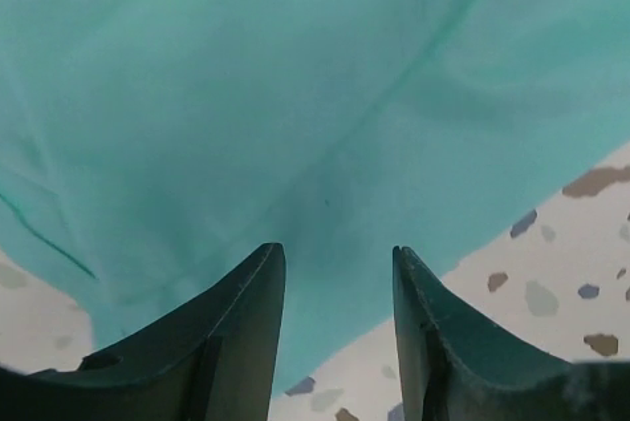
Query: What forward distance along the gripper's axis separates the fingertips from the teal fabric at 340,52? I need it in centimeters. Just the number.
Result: 6.8
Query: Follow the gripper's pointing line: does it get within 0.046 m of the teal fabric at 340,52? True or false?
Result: true
